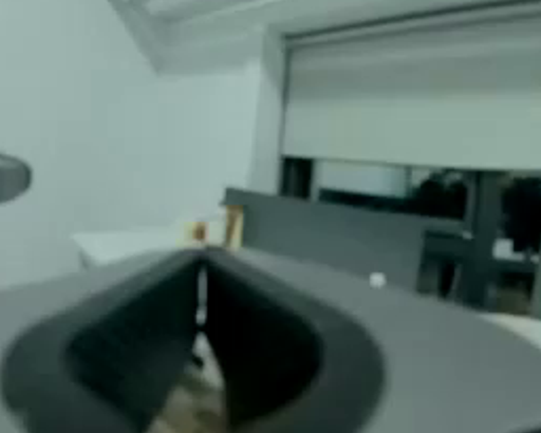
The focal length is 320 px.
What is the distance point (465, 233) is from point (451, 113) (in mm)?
457

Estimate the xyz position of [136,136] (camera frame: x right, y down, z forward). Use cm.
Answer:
(-79.4, -44.7, 174.3)

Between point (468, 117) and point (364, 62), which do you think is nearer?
point (468, 117)

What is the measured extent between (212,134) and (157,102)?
22.32 inches

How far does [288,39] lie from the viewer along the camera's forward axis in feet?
4.822

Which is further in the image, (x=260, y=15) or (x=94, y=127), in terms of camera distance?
(x=94, y=127)

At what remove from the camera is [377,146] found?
1325 millimetres

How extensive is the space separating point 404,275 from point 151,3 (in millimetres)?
2015

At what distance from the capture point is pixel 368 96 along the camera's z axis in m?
1.315

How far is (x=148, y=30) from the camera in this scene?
5.376 feet

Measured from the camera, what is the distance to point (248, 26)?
4.560ft

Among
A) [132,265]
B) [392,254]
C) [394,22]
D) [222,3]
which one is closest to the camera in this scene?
[132,265]

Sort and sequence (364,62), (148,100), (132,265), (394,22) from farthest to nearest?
(148,100) > (364,62) > (394,22) > (132,265)

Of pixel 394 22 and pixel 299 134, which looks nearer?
pixel 394 22

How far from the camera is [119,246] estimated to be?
1.135 metres

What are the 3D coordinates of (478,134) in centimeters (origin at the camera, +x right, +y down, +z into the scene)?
(77.7, -24.7, 109.7)

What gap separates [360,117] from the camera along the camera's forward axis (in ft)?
4.431

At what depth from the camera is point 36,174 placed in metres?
1.313

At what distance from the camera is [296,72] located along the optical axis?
1.500 metres

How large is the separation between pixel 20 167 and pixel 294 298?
16.9 cm

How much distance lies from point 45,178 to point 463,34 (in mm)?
2002

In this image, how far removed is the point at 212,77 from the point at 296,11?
0.576 metres

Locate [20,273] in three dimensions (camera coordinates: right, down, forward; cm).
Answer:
(-121.9, 38.3, 137.6)
